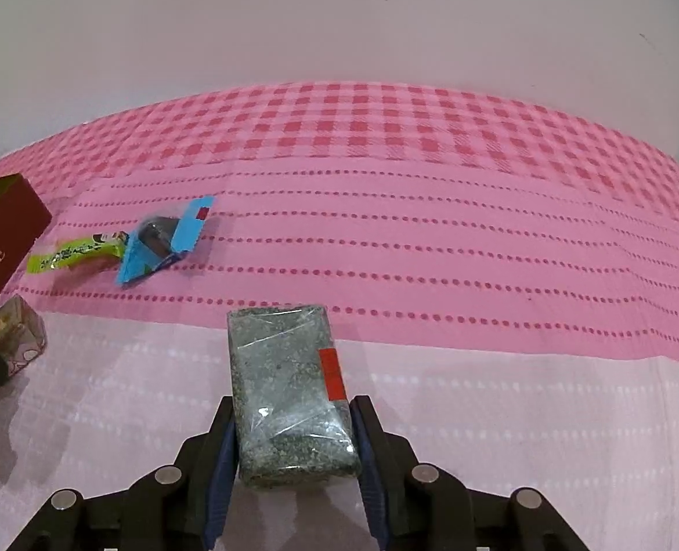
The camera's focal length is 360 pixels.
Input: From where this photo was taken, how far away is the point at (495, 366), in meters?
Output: 0.132
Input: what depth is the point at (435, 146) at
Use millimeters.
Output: 233
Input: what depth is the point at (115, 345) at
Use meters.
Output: 0.146
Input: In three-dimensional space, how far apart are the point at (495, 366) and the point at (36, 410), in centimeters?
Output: 22.0
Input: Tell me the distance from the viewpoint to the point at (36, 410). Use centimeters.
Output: 12.2
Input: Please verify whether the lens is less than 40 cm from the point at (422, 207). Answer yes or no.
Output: Yes.
